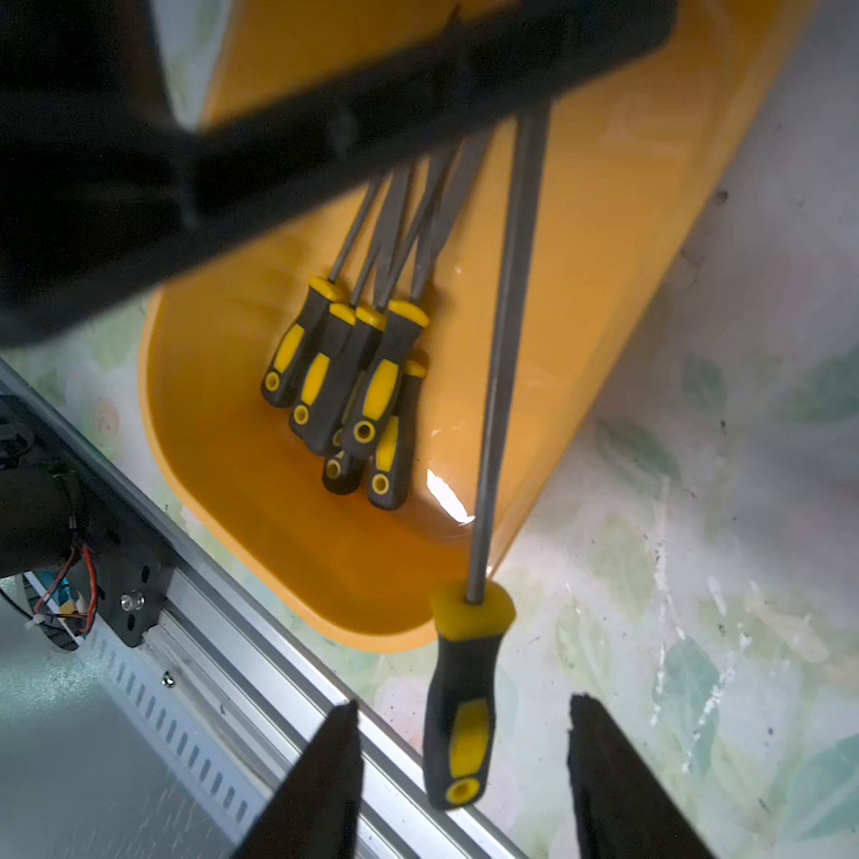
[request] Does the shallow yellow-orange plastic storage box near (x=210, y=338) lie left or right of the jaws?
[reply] left
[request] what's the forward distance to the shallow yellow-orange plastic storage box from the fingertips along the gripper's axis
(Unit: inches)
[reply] 5
